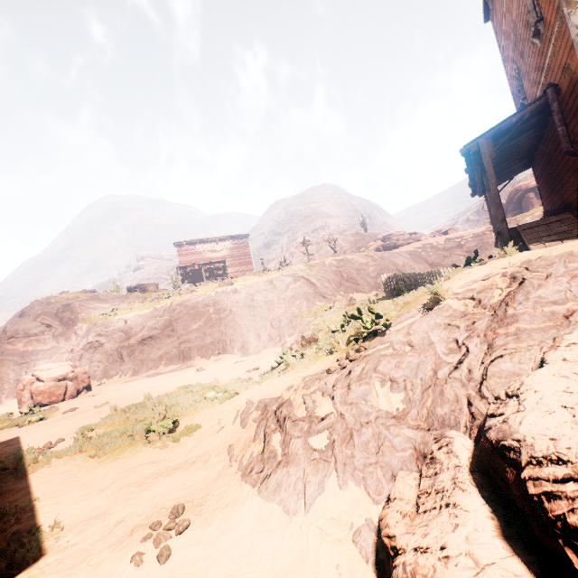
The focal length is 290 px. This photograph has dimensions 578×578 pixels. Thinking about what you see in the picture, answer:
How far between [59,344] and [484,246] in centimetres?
3919

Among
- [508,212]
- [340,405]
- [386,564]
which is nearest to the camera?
[386,564]

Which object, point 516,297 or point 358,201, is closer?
point 516,297

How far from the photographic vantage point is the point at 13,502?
193 inches

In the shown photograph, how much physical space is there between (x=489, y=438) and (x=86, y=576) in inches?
160

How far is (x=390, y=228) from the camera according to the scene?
241 feet

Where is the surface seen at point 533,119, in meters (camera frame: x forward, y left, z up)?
(8.55, -7.22, 5.01)

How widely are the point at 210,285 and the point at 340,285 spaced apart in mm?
13577

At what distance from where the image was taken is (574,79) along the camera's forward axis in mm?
6355

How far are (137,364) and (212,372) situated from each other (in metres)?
8.81

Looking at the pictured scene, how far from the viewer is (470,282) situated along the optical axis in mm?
4363

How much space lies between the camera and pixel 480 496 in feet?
6.13

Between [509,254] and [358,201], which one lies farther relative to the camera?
[358,201]

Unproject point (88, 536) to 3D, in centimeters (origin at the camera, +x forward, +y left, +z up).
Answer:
(359, 250, -308)

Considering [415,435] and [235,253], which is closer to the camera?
[415,435]

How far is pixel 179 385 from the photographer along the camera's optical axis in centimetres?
1273

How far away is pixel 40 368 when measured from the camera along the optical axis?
16344 millimetres

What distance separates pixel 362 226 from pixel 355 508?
56.8m

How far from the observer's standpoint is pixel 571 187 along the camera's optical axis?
8.33 m

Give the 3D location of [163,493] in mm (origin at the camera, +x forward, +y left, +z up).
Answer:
(4258, 1856, -3014)

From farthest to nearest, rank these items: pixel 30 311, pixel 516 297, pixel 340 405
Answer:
pixel 30 311 → pixel 340 405 → pixel 516 297

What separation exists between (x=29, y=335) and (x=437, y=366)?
2999cm

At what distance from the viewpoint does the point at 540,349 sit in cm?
266
